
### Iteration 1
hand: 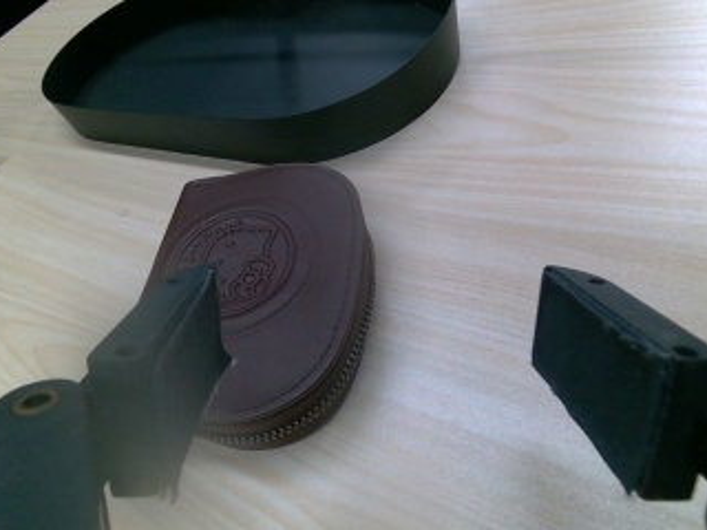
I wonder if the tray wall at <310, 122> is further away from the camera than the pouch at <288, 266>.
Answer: yep
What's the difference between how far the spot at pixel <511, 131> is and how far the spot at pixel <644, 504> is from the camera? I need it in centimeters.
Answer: 9.1 cm
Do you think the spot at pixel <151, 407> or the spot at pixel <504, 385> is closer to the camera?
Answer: the spot at pixel <151, 407>
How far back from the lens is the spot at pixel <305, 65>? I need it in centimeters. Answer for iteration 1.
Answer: 29.1 cm
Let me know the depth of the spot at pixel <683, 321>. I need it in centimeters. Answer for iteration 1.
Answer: 14.9 cm

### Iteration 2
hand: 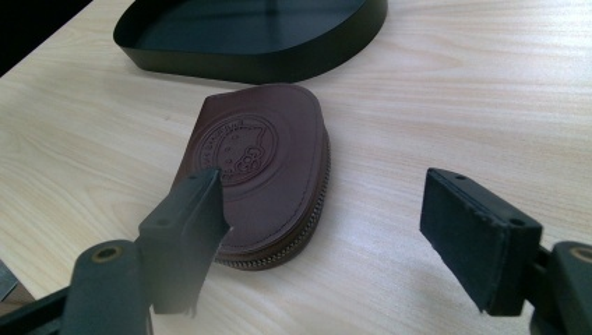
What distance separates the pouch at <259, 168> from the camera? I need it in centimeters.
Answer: 15.8 cm
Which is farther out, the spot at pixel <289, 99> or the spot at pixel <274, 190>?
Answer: the spot at pixel <289, 99>
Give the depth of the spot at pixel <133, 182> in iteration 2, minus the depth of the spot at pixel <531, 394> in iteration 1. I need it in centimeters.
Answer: 7.5 cm
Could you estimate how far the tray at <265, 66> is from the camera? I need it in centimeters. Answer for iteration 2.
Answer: 21.8 cm

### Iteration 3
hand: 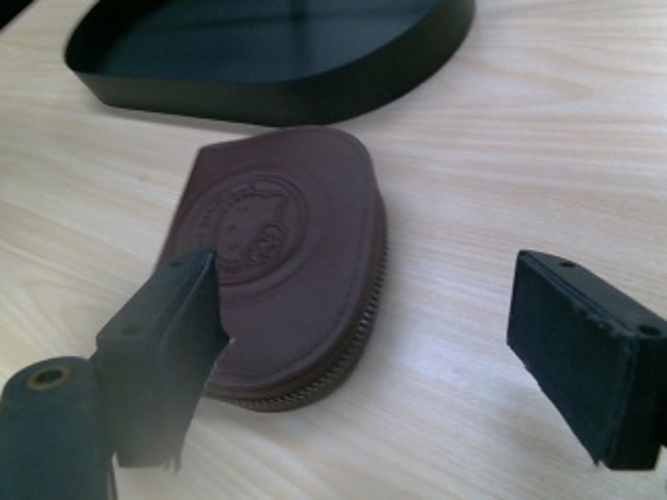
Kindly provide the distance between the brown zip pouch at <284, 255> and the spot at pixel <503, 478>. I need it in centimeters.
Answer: 9.3 cm
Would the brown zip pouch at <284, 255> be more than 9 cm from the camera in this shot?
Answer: yep
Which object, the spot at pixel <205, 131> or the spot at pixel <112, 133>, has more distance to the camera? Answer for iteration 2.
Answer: the spot at pixel <112, 133>

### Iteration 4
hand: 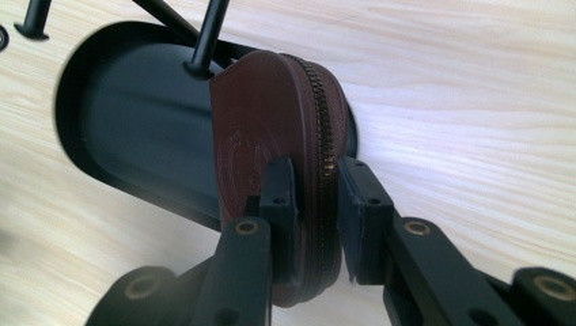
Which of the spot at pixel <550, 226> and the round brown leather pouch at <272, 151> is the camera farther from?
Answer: the spot at pixel <550, 226>

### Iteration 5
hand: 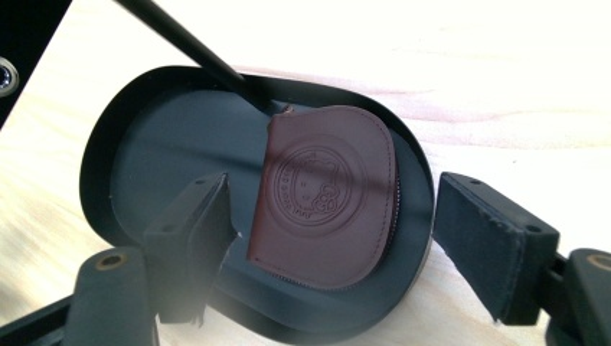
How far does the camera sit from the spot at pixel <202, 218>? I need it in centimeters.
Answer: 7.6 cm
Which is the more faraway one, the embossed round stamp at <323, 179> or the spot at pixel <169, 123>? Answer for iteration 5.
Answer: the spot at pixel <169, 123>

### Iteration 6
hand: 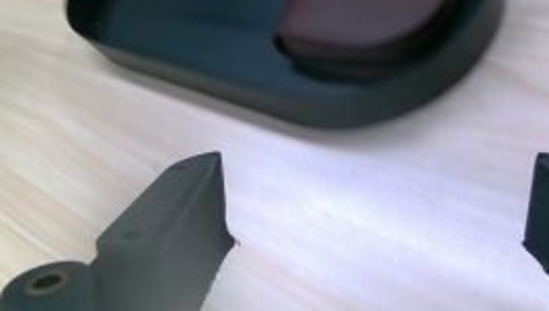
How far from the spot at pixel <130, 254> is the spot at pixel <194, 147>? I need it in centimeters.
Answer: 18.0 cm
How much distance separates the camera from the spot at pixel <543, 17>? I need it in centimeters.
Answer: 19.0 cm
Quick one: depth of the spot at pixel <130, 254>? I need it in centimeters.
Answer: 7.0 cm
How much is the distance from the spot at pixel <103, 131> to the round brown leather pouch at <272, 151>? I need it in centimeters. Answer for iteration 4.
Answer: 26.4 cm
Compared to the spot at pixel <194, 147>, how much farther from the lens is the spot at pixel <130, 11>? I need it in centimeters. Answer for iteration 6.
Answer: 9.1 cm
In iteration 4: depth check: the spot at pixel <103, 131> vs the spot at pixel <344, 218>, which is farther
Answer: the spot at pixel <103, 131>
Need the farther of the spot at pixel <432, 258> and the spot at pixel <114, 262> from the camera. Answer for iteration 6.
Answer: the spot at pixel <432, 258>
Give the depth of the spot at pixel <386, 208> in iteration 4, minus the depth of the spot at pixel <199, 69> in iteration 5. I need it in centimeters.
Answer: -19.1 cm
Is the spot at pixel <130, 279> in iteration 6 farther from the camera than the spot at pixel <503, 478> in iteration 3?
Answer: nope
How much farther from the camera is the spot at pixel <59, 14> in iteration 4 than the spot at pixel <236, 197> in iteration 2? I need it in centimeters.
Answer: 17.6 cm
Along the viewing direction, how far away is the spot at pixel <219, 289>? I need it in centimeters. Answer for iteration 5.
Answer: 22.2 cm
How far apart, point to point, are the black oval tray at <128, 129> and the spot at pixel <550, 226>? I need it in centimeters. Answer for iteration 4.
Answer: 37.4 cm
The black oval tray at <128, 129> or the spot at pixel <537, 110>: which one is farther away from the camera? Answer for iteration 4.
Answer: the black oval tray at <128, 129>
